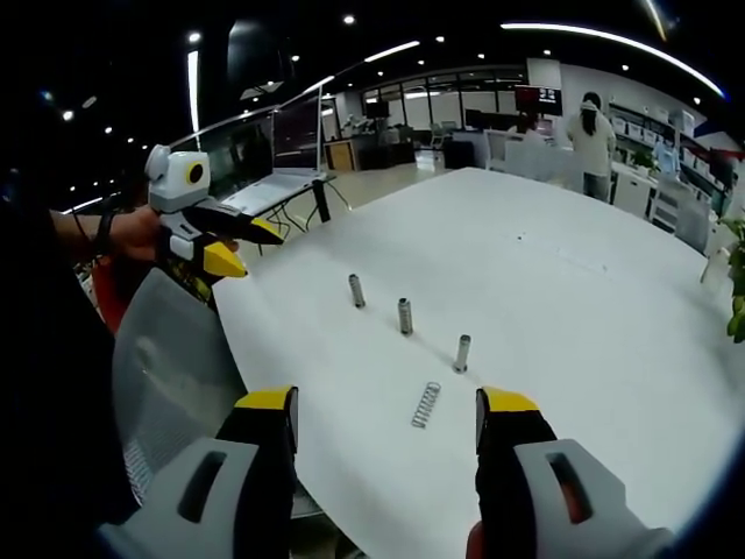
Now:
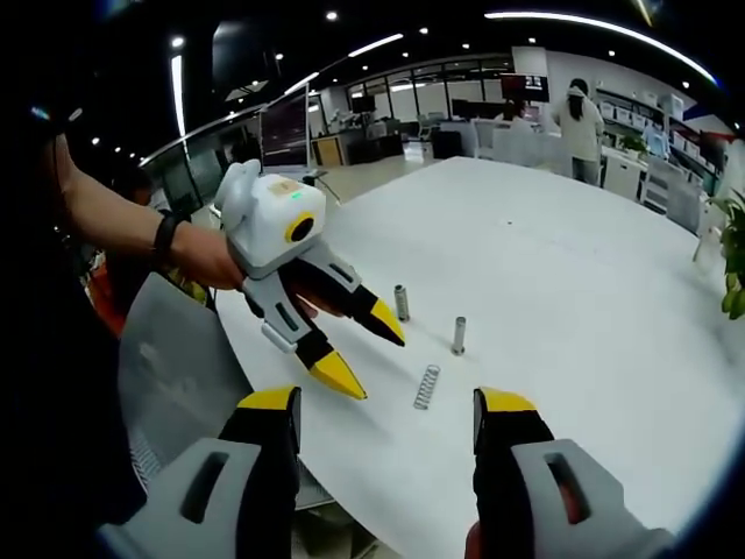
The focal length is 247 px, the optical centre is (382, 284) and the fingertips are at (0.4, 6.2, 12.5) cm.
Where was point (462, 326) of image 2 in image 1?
[466, 345]
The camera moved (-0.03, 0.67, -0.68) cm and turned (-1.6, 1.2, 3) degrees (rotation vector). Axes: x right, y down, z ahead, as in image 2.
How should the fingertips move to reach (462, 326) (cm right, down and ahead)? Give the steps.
In image 1: (466, 345)
Lens distortion: small
Without the rotation = (466, 345) rotated by (1.6, -1.2, -3) degrees = (463, 333)
Parallax in y = 333 - 326 = 7 px, too small to triangulate
Depth by eye ≈ 25.3 cm
Right of the camera ≈ 8.7 cm
Down from the camera ≈ 4.6 cm
Offset = (right, down, depth) - fingertips = (8.7, 4.6, 25.3) - (0.4, 6.2, 12.5) = (8.3, -1.6, 12.8) cm
Would the fingertips close on that exact spot? no
